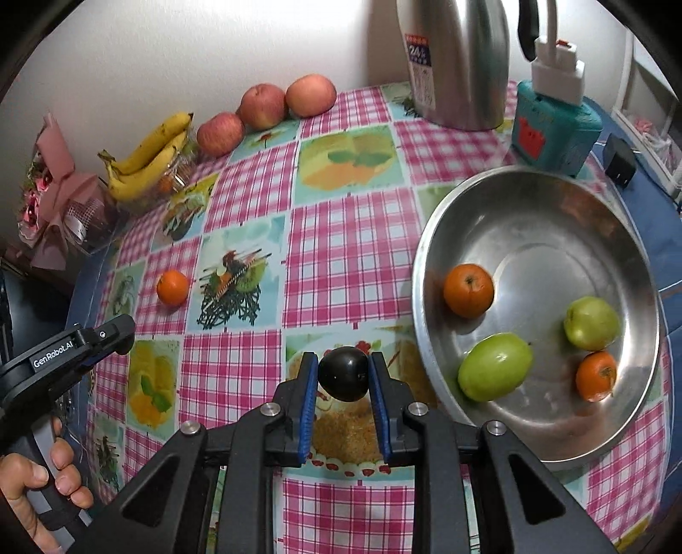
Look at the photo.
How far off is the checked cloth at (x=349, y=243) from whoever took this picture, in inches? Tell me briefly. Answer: Relative to the camera, the checked cloth at (x=349, y=243) sits at a depth of 8.8in.
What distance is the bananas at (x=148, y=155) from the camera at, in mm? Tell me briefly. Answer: Along the camera's viewing axis, the bananas at (x=148, y=155) is 323mm out.
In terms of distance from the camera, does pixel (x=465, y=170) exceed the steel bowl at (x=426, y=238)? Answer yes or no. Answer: Yes
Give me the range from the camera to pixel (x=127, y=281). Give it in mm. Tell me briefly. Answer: Relative to the camera, pixel (x=127, y=281) sits at a depth of 318mm.
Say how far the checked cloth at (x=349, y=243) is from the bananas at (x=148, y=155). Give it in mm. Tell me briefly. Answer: Measured point to point, the checked cloth at (x=349, y=243) and the bananas at (x=148, y=155) are 413mm apart.
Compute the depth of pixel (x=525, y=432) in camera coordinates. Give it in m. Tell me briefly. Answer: In this image, the depth of pixel (x=525, y=432) is roughly 0.125m.
